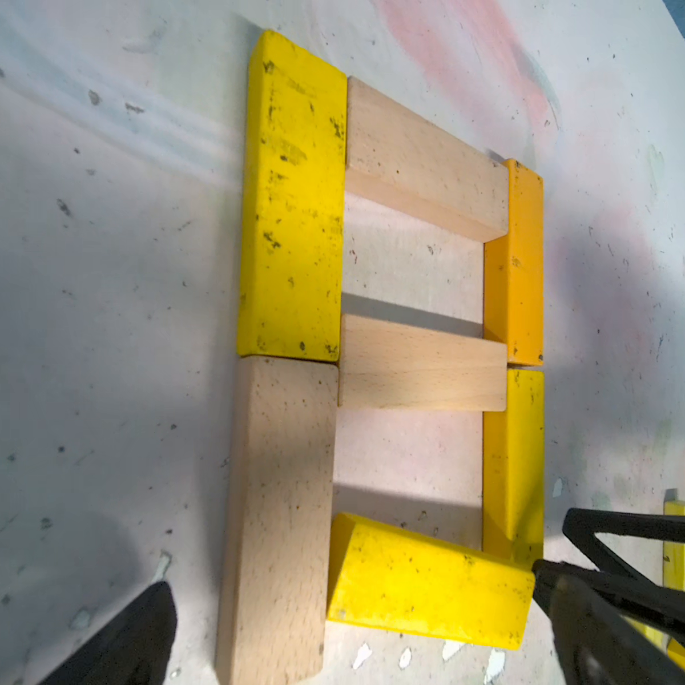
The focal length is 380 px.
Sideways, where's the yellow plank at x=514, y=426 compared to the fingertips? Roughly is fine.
right: 7 centimetres

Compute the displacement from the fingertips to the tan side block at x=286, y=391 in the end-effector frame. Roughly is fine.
left: 2 centimetres, up: 3 centimetres and forward: 4 centimetres

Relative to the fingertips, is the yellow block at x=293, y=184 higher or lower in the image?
higher

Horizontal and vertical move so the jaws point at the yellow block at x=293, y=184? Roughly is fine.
left: 2 centimetres and up: 8 centimetres

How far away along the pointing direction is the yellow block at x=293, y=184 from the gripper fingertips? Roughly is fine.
7 centimetres

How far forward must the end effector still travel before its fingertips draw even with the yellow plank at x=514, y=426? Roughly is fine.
8 centimetres

